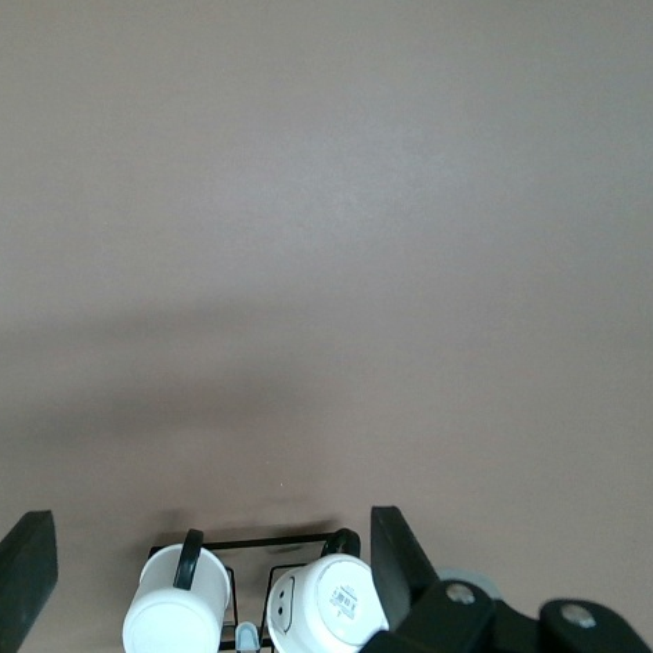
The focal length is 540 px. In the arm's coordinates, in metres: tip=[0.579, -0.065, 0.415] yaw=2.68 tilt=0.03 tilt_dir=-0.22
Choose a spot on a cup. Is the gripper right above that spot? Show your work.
Cup: at (183, 596)
Spot straight below the gripper: (249, 330)
Gap right in the picture ≈ -0.057 m
Gap up in the picture ≈ -0.217 m
Picture right, in the arm's axes = (cos(yaw), sin(yaw)) = (cos(2.68), sin(2.68)) = (-0.895, 0.445)
Picture up, in the arm's axes = (-sin(yaw), cos(yaw)) = (-0.445, -0.895)
Move = gap right * picture right + gap up * picture up = -0.057 * (-0.895, 0.445) + (-0.217) * (-0.445, -0.895) = (0.148, 0.169) m
New position = tip + move = (0.579, -0.065) + (0.148, 0.169) = (0.727, 0.104) m
Distance to move = sqrt(0.148^2 + 0.169^2) = 0.225 m
Lined up (within 0.02 m)? 0.225 >= 0.02, so no
